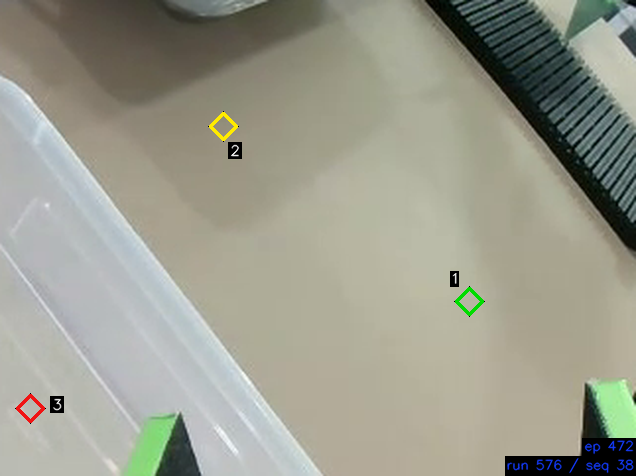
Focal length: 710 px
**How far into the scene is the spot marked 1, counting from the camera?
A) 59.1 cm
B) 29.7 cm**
A)

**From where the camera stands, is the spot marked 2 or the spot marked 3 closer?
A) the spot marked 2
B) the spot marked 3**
B)

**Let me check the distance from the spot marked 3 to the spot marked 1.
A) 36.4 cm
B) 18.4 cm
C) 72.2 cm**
A)

